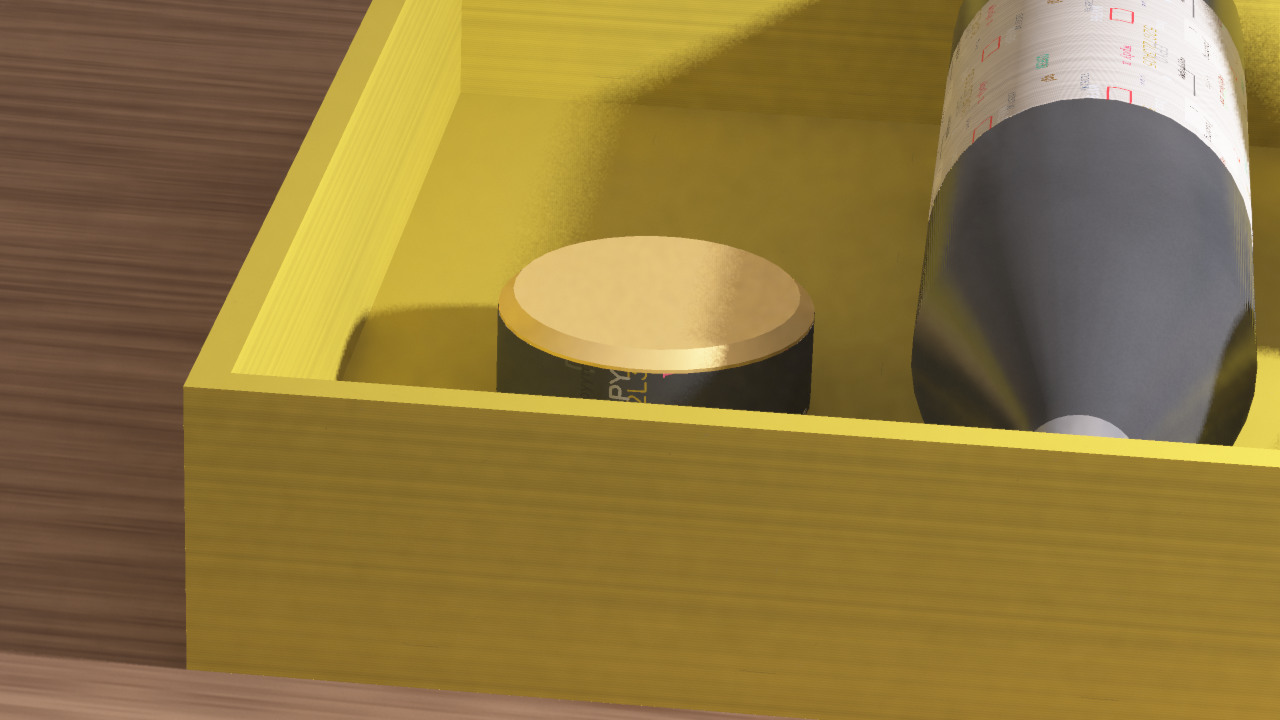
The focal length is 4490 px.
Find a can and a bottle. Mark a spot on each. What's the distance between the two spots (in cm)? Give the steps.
Can: pixel (657, 327), depth: about 118.1 cm
Bottle: pixel (1091, 224), depth: about 112.3 cm
Difference across the image: about 11.1 cm
Depth difference = 118.1 - 112.3 = 5.8 cm
Straight-line distance = sqrt(difference across the image^2 + depth difference^2) = sqrt(11.1^2 + 5.8^2) = 12.5 cm
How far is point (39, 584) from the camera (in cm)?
111.9
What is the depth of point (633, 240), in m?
1.24
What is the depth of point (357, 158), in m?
1.23
